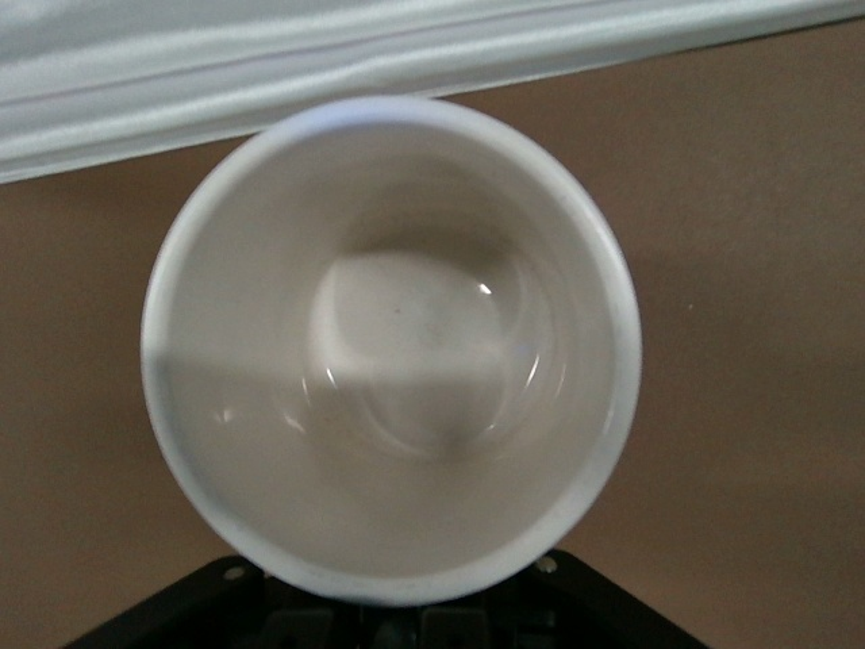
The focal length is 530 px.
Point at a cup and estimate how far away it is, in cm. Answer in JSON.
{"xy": [392, 325], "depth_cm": 18.0}
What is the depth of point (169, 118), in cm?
24.7
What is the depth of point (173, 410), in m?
0.099
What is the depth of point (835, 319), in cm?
20.8
